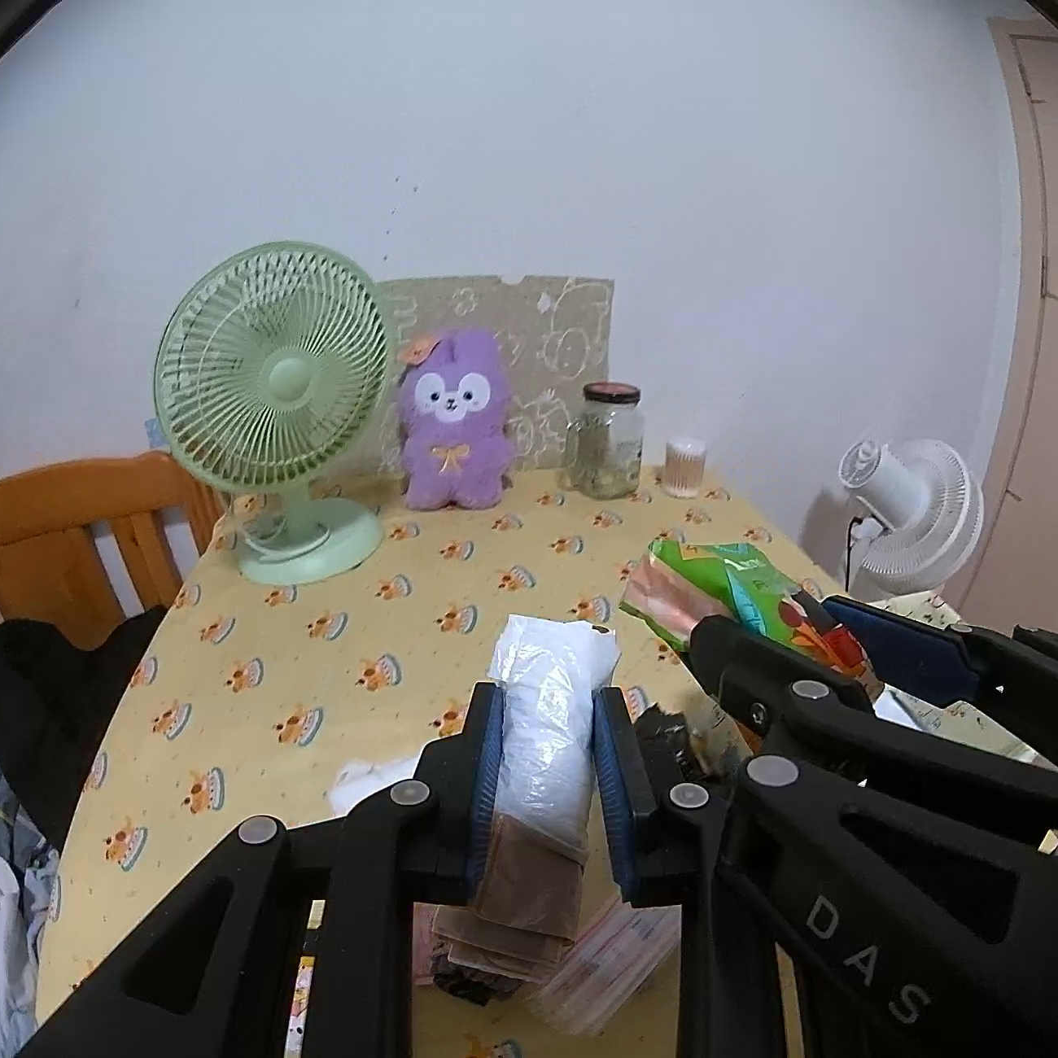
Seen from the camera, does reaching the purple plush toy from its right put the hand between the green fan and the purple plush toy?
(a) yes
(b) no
(b) no
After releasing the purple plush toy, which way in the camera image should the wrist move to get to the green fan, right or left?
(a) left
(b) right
(a) left
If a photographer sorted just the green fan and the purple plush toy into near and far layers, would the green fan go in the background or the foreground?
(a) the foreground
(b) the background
(a) the foreground
